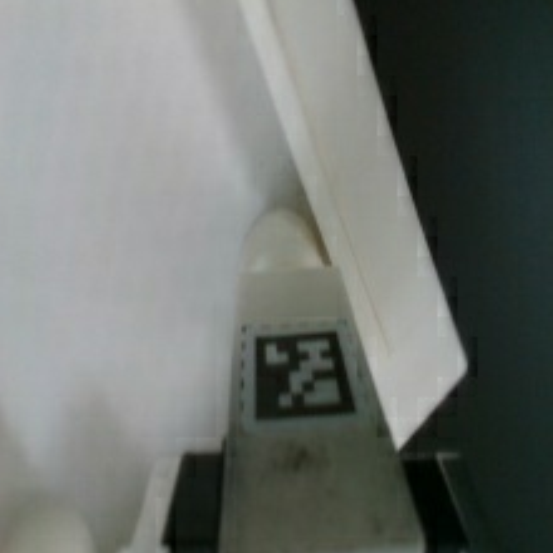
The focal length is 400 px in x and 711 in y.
What is the true 3D distance from the point at 428,428 to the point at 111,338, in meters?

Around 0.133m, point to point.

Estimate how far the point at 421,199 lies from the point at 79,380 in the physical scene. In meters, please.

approx 0.138m

What distance is the point at 428,428 from the camera at, in meters?

About 0.173m from the camera.

Which is closer to where the photo was taken from, the point at 426,443 or the point at 187,217?

The nearer one is the point at 187,217.

What is the distance between the camera and the point at 421,199, in meters?

Maybe 0.154m.

Distance from camera to the point at 79,380: does it exceed 0.075m? (yes/no)

Yes.

Give the 3D distance separating the point at 426,443 and the point at 187,217. In meters, please.

Somewhere around 0.115m.

Where along the depth axis is the point at 111,338, counting from the camera, in meters?

Maybe 0.152m.

